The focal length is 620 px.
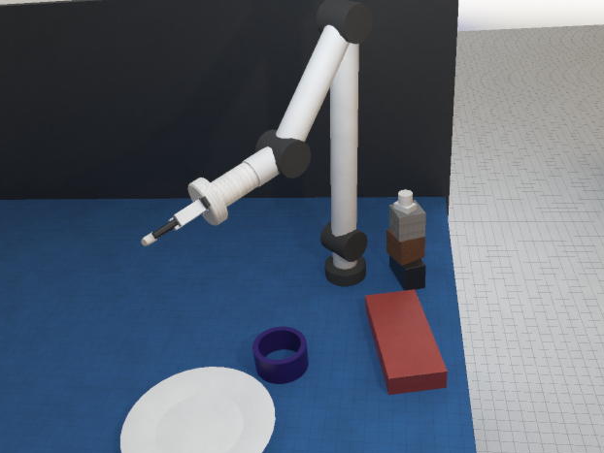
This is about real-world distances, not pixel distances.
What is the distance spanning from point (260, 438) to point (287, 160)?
452mm

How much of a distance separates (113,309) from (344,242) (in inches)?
19.87

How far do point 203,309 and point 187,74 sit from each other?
585 mm

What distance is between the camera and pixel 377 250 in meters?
1.40

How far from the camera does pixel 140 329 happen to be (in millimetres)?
1242

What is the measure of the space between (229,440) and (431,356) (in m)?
0.36

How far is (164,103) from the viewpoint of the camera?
5.064 ft

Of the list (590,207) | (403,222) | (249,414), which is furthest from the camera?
(590,207)

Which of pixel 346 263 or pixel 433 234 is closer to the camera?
pixel 346 263

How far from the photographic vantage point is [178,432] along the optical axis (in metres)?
1.01

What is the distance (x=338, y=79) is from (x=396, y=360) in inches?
19.66

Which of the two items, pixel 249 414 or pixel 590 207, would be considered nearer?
pixel 249 414

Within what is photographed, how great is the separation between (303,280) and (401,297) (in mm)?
233

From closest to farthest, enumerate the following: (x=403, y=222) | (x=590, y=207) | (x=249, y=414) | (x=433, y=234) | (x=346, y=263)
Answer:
(x=249, y=414) < (x=403, y=222) < (x=346, y=263) < (x=433, y=234) < (x=590, y=207)

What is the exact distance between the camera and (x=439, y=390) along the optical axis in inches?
41.11

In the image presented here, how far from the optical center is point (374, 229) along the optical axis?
1.48 metres

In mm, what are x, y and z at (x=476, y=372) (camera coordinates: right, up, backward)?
(537, -452, -1916)

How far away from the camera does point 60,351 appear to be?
1205mm

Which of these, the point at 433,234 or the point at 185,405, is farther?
the point at 433,234

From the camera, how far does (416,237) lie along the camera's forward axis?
122.7cm

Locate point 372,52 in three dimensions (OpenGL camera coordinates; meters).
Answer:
(0.160, 0.394, -1.408)

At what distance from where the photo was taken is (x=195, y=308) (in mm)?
1282

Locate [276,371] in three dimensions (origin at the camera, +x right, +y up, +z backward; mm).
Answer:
(-44, -249, -1069)
